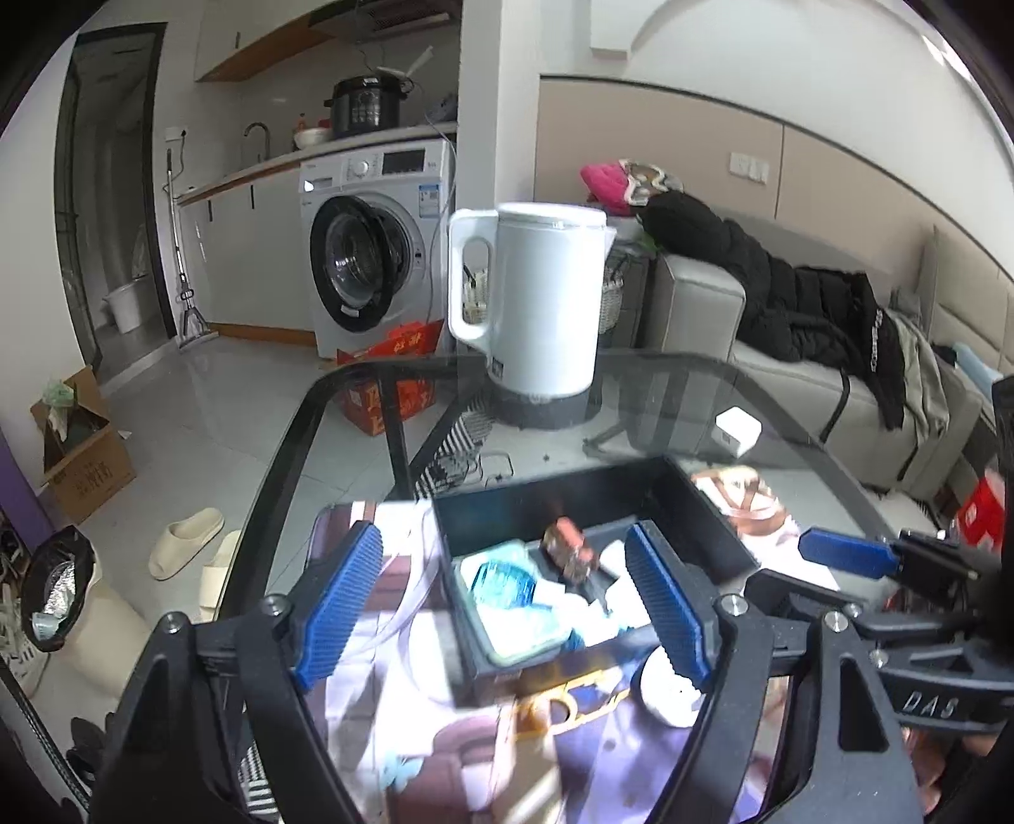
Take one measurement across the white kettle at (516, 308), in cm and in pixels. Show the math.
Physical size ≈ 18.8 cm
Endpoints: (448, 298), (599, 322)
Apparent size = √((599 − 448)² + (322 − 298)²) = 153 px
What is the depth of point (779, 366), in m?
0.831
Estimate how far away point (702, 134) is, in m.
1.084
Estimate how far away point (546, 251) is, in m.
0.387
